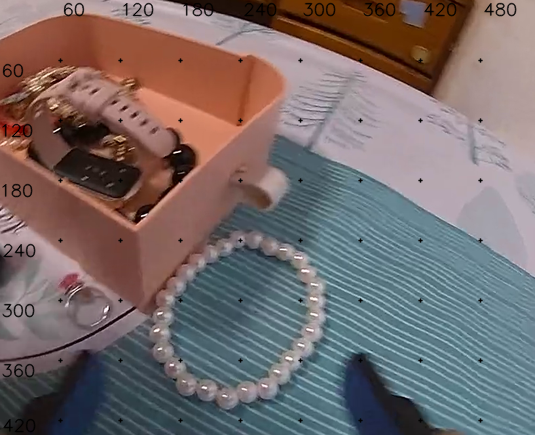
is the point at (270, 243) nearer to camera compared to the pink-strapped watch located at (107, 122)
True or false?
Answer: false
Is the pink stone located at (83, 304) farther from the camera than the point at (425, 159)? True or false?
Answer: false
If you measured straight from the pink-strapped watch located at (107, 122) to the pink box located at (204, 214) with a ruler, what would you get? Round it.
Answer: about 6 centimetres
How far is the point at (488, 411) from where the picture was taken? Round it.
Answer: about 15 centimetres
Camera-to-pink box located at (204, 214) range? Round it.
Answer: about 17 centimetres
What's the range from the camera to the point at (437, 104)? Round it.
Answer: about 34 centimetres
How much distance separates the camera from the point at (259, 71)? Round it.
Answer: about 21 centimetres
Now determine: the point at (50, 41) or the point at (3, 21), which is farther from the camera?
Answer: the point at (3, 21)
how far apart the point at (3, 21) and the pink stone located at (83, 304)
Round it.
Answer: about 36 centimetres
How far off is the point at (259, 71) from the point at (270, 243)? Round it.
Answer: about 9 centimetres
